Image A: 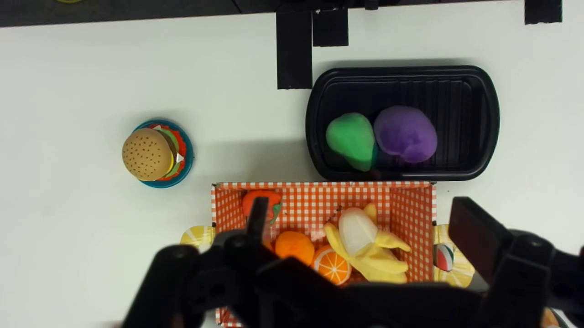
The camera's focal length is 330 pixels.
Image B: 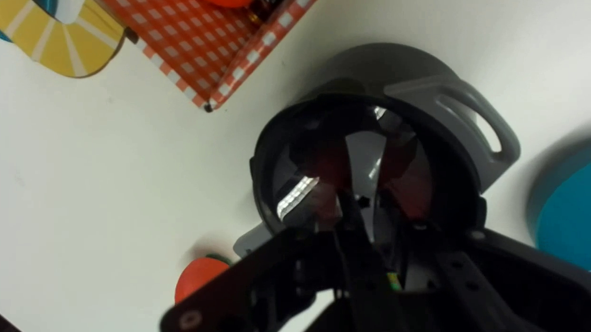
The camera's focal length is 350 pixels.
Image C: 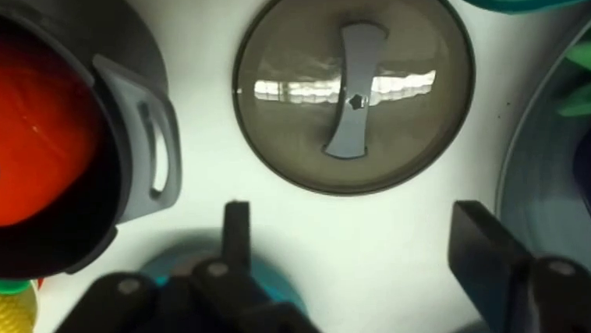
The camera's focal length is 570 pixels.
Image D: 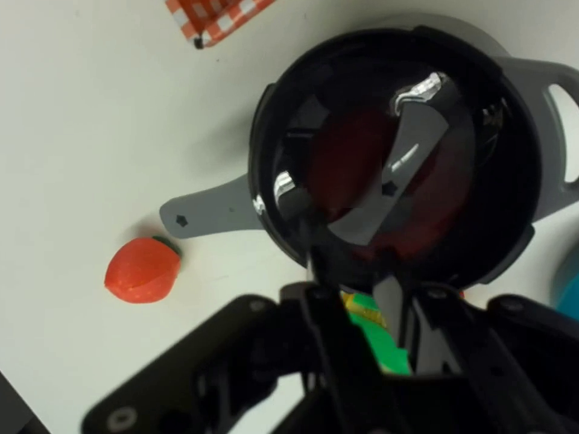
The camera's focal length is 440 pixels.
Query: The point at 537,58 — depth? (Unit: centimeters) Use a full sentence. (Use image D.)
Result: The camera sees the point at 537,58 at a depth of 21.5 centimetres.
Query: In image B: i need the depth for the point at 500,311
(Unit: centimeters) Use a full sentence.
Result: In camera coordinates, the point at 500,311 has a depth of 7.7 centimetres.
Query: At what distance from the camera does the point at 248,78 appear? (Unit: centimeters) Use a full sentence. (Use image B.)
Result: The distance between the camera and the point at 248,78 comes out to 25.8 centimetres.
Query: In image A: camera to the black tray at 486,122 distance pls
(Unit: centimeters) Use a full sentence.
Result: The range from the camera to the black tray at 486,122 is 45.6 centimetres.
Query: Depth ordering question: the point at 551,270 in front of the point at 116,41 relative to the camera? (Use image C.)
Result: yep
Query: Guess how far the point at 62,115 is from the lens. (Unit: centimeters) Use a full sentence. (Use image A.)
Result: The point at 62,115 has a depth from the camera of 49.7 centimetres.
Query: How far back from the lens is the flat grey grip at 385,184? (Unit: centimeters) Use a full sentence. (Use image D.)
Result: The flat grey grip at 385,184 sits 17.3 centimetres from the camera.
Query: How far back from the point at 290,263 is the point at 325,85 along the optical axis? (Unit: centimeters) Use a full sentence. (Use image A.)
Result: The depth of the point at 325,85 exceeds that of the point at 290,263 by 35.8 centimetres.
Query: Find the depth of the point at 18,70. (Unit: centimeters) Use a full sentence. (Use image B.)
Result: The picture puts the point at 18,70 at a depth of 31.2 centimetres.
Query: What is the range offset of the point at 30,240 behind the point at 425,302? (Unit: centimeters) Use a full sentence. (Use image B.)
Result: Along the optical axis, the point at 30,240 lies beyond the point at 425,302 by 31.4 centimetres.
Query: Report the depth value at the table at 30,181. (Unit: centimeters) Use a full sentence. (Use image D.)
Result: The table at 30,181 lies at roughly 37.3 centimetres from the camera.
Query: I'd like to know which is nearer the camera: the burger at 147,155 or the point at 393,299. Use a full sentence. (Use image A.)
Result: Comparing the burger at 147,155 with the point at 393,299, the nearer to the camera is the point at 393,299.
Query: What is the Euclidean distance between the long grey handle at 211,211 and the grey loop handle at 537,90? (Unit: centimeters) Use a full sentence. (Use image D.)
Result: As the crow flies, the long grey handle at 211,211 to the grey loop handle at 537,90 is 15.2 centimetres.
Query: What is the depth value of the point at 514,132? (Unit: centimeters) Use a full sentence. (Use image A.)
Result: The point at 514,132 appears at a camera distance of 47.9 centimetres.
